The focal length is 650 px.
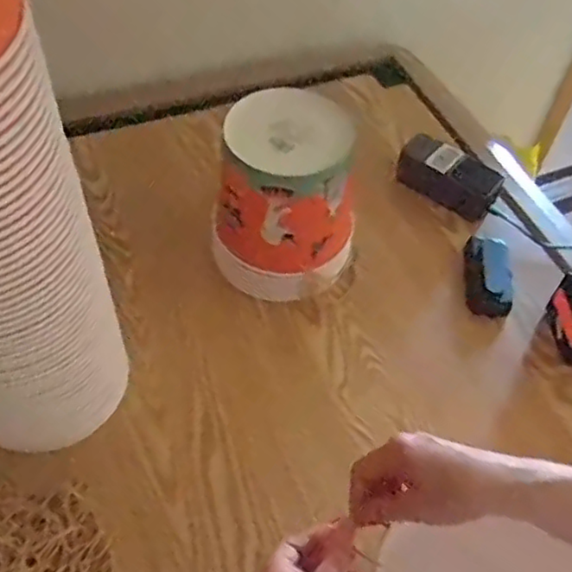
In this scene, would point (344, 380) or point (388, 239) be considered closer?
point (344, 380)

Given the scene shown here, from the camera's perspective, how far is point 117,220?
84.9cm

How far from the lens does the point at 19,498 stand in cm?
58.3

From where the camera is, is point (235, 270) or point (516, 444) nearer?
point (516, 444)

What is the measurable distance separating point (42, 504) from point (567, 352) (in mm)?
560

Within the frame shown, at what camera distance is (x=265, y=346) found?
2.365 feet

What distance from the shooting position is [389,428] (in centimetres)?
66.7

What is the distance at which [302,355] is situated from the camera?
2.343ft

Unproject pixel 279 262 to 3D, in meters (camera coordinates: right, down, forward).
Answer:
(-0.007, -0.025, 0.703)

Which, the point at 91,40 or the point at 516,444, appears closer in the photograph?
the point at 516,444

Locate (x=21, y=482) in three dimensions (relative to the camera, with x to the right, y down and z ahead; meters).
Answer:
(-0.245, 0.182, 0.596)

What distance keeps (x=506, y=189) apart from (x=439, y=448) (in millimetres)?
551

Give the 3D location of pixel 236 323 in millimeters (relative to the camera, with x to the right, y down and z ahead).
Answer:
(-57, 43, 743)

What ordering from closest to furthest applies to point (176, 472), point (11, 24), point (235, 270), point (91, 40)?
point (11, 24) → point (176, 472) → point (235, 270) → point (91, 40)

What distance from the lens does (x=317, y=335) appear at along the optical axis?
0.729 metres

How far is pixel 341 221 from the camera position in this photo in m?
0.703

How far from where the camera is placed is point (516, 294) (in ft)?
2.515

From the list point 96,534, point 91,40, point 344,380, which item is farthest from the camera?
point 91,40

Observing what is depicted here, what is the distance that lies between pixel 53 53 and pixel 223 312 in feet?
2.496

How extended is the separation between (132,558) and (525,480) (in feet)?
1.143

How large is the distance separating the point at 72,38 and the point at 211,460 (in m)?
0.910

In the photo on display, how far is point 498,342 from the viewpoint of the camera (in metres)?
0.744

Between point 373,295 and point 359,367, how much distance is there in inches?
3.77
